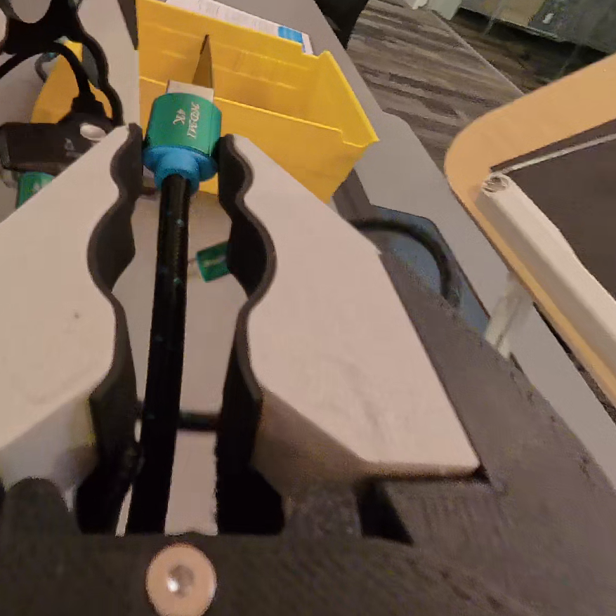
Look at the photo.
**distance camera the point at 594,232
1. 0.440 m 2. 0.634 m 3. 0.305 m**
3. 0.305 m

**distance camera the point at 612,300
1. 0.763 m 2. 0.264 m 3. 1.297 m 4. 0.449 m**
2. 0.264 m

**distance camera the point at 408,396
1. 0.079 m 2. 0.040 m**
1. 0.079 m

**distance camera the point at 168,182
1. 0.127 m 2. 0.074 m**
1. 0.127 m

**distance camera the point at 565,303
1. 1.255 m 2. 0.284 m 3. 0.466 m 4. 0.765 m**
2. 0.284 m

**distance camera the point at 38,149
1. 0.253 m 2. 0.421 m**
1. 0.253 m

